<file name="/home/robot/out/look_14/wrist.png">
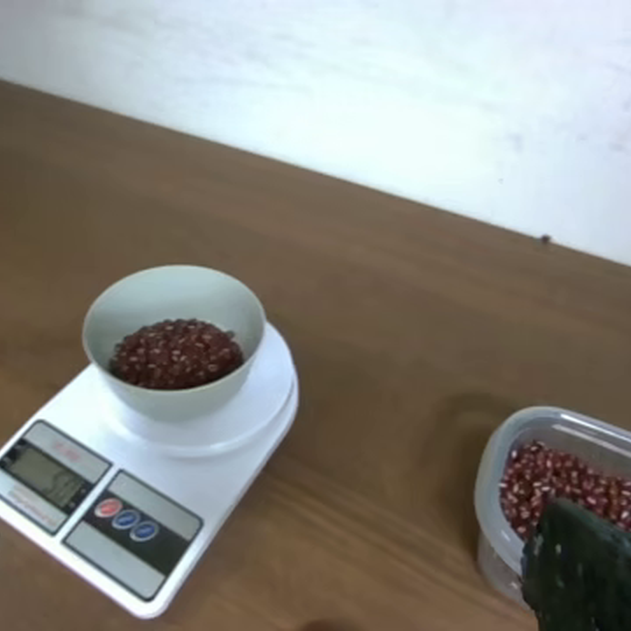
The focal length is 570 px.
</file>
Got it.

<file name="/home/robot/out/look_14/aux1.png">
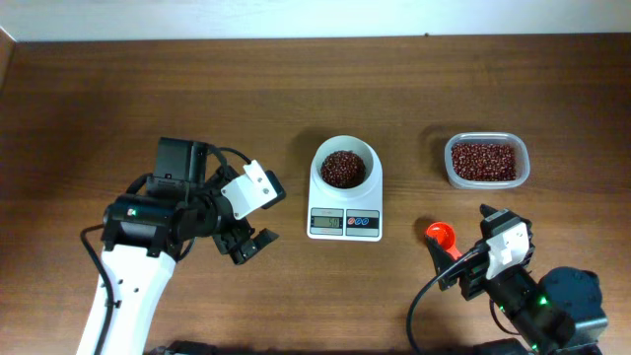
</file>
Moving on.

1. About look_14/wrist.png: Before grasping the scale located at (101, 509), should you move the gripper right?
nope
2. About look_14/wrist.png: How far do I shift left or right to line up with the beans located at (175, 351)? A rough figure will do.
6 cm to the left
